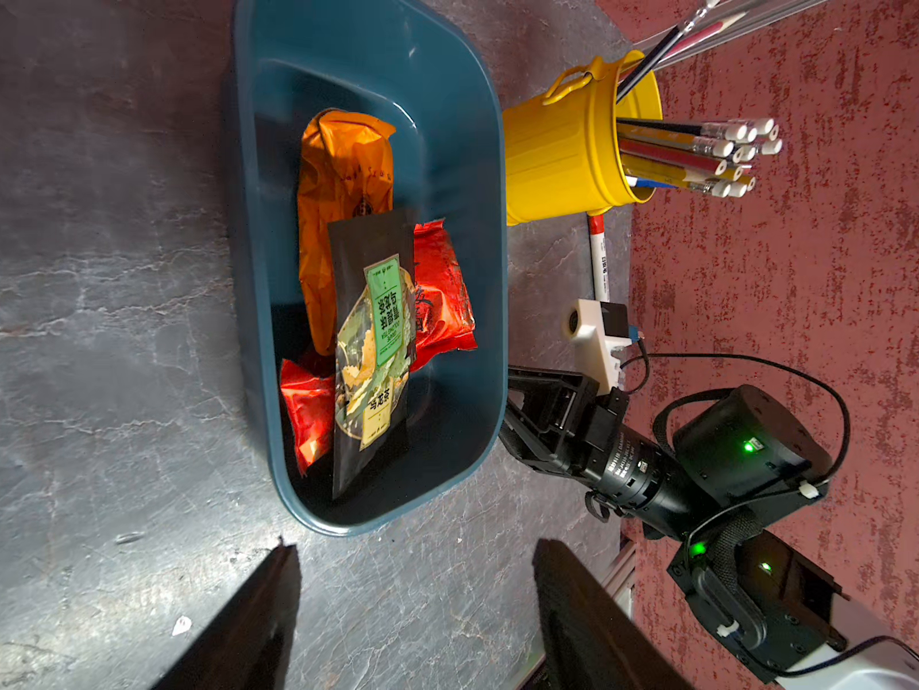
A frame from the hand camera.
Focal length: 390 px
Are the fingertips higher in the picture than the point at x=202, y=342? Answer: no
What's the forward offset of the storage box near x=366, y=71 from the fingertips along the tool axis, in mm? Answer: 215 mm
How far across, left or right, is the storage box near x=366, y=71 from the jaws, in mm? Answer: left by 31 mm
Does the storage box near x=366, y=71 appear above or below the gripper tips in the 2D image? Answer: above
